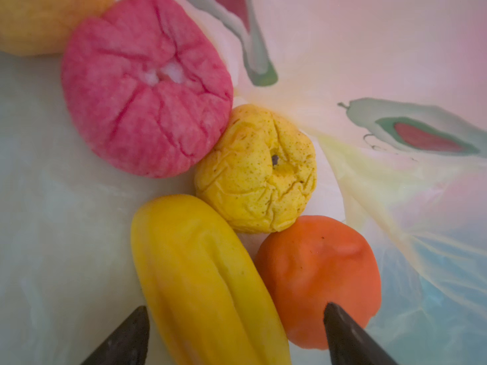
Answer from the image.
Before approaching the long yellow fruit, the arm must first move 1.0 cm to the left and 1.2 cm up.
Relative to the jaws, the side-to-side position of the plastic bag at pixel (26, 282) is 8.6 cm to the left.
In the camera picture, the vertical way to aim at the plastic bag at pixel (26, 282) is up.
